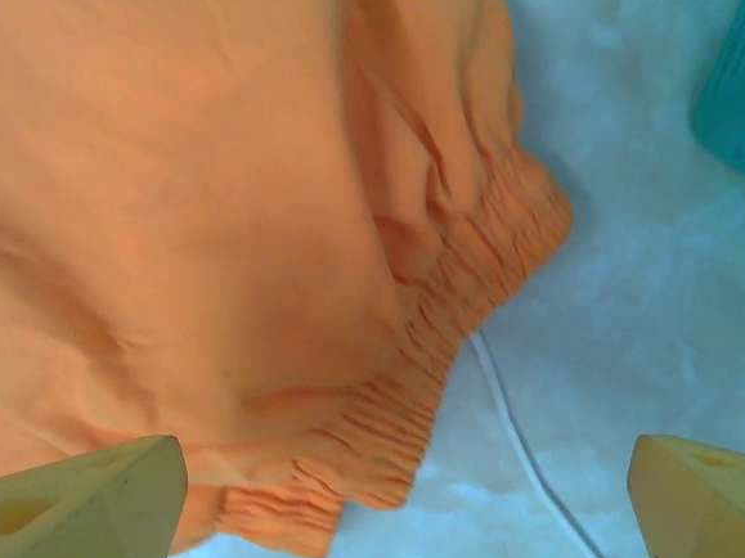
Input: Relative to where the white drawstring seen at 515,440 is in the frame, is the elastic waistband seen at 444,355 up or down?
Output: up
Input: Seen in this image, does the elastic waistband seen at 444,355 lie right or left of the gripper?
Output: right
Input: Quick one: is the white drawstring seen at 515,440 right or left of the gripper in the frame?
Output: right
